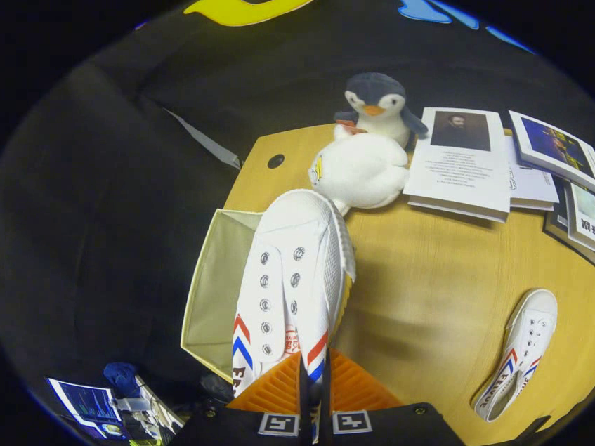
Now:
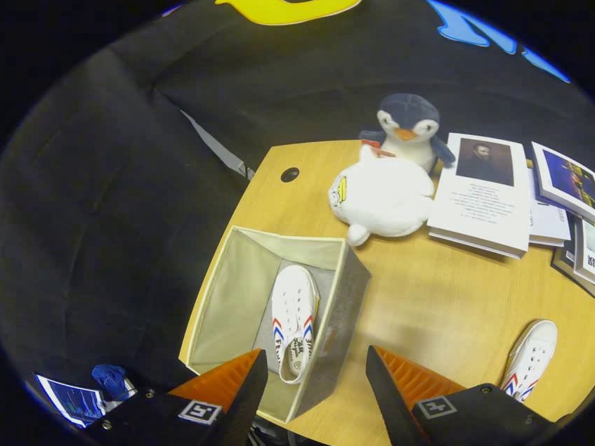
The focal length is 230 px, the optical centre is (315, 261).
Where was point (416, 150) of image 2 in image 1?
[388, 125]
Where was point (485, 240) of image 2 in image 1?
[464, 204]
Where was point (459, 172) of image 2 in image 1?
[433, 142]
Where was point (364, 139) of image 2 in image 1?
[338, 120]
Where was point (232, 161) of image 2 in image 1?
[226, 156]
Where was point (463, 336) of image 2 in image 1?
[453, 306]
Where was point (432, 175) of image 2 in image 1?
[407, 148]
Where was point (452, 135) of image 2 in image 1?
[426, 110]
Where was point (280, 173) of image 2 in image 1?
[267, 161]
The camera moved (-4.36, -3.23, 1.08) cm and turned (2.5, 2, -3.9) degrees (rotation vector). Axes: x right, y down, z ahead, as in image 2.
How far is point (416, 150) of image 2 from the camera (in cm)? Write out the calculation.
Match in image 1: (388, 125)
Lens distortion: too large to triangulate
Depth by eye ~ 34.0 cm
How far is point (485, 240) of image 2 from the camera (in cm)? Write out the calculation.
Match in image 1: (464, 204)
Lens distortion: too large to triangulate
Depth by eye ~ 28.2 cm
